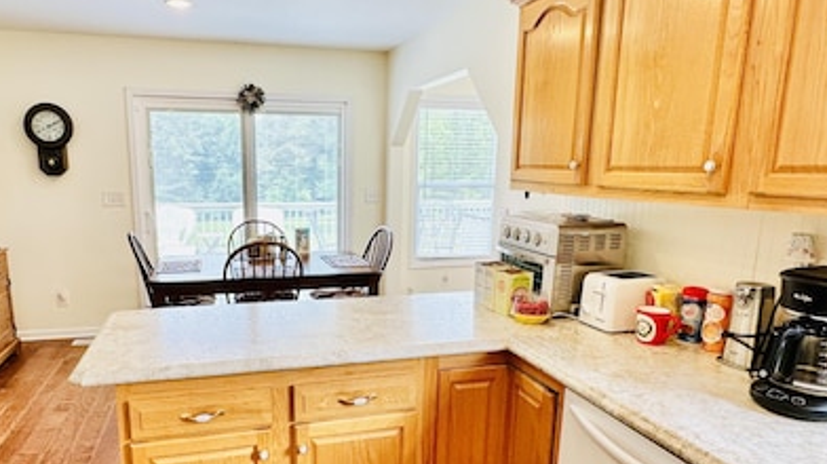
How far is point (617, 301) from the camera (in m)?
1.87
